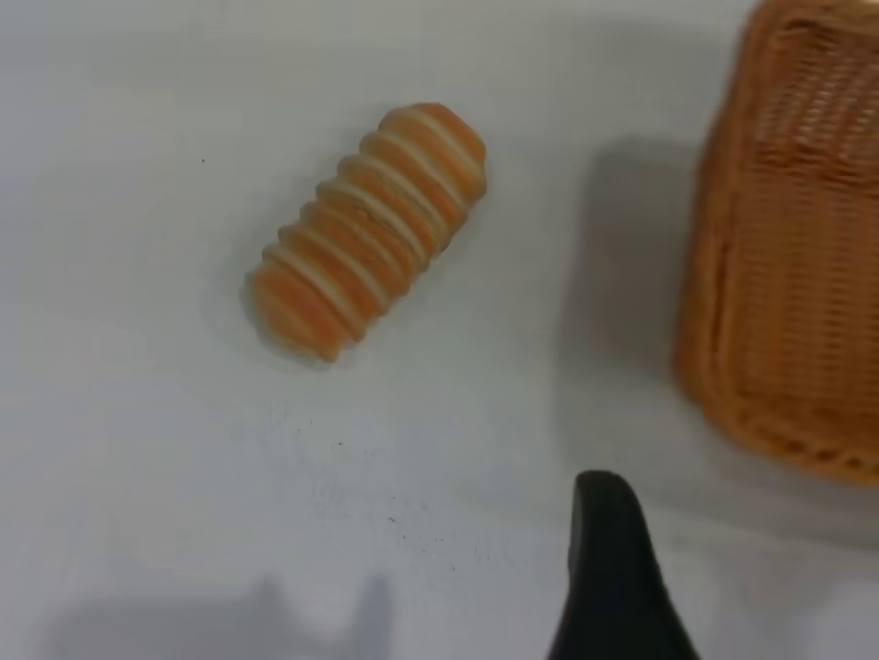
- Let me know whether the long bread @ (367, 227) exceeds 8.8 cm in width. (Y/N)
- N
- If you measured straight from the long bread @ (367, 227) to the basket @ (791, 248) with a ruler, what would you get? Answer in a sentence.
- Going straight from the long bread @ (367, 227) to the basket @ (791, 248) covers 21.7 cm.
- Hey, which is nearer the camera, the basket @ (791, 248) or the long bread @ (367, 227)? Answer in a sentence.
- Between the basket @ (791, 248) and the long bread @ (367, 227), the one that comes first in depth is the long bread.
